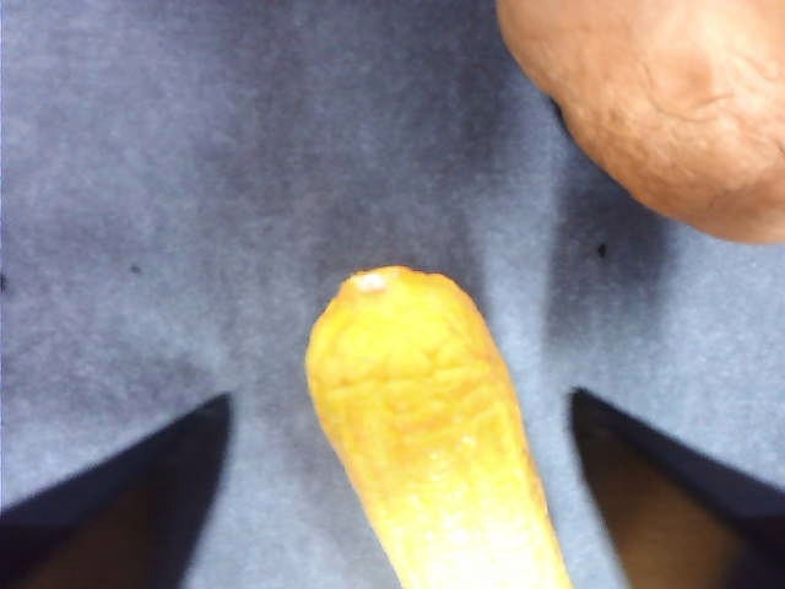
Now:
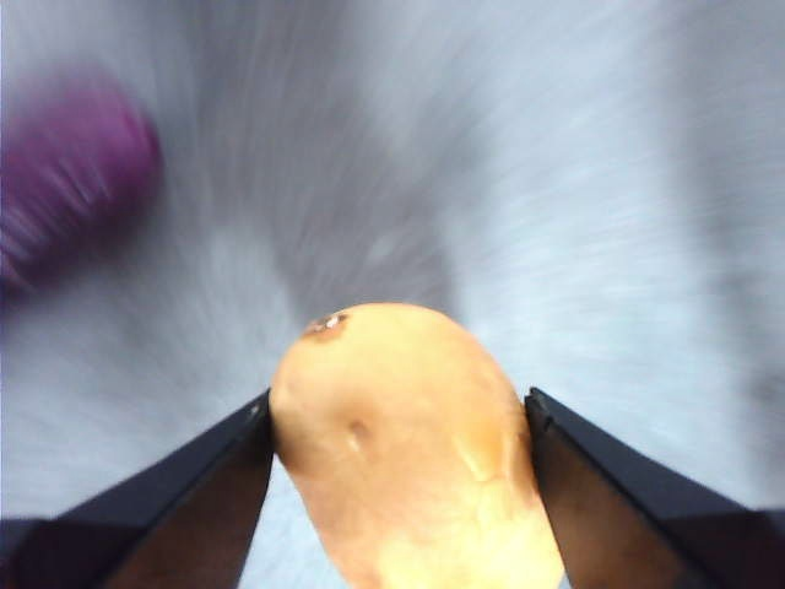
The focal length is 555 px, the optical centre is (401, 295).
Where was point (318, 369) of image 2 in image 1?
moved
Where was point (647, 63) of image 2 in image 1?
out of view
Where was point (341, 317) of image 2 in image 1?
moved
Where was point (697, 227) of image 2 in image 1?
out of view
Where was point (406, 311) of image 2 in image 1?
moved
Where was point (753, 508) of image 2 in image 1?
on the gripper
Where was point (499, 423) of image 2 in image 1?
moved
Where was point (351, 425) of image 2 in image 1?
moved
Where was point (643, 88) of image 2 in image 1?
out of view
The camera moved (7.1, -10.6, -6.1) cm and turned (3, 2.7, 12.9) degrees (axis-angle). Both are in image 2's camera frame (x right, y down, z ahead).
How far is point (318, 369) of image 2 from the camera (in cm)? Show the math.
Match in image 1: it moved, so can't triangulate
Depth ≈ 12.0 cm
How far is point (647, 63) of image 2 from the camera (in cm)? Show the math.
Match in image 1: out of view, so can't triangulate
Depth ≈ 24.0 cm
